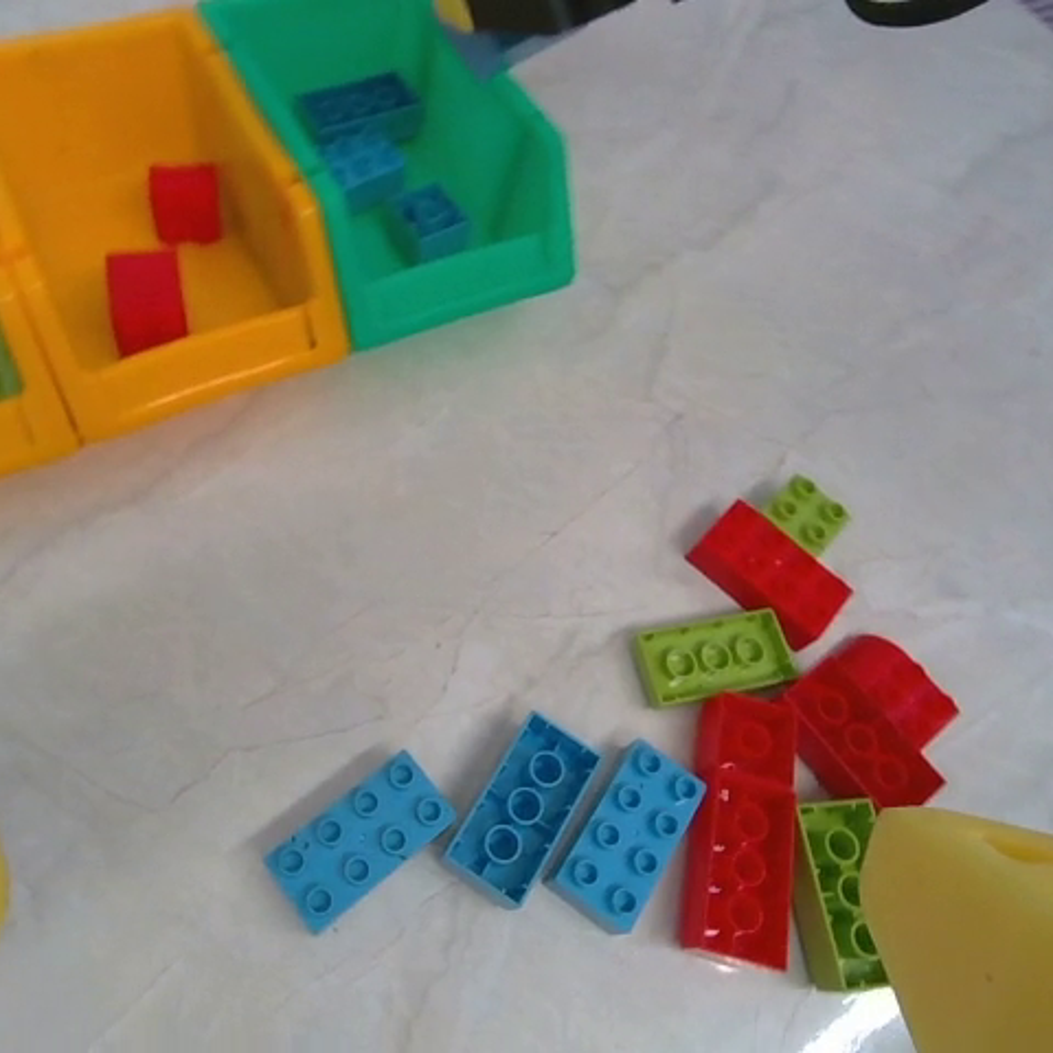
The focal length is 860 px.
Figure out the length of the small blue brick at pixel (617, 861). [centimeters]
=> roughly 6.5 cm
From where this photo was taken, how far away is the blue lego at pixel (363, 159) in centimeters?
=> roughly 44.5 cm
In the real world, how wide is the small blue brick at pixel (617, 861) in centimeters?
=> roughly 3.2 cm
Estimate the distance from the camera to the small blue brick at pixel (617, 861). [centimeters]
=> roughly 30.9 cm
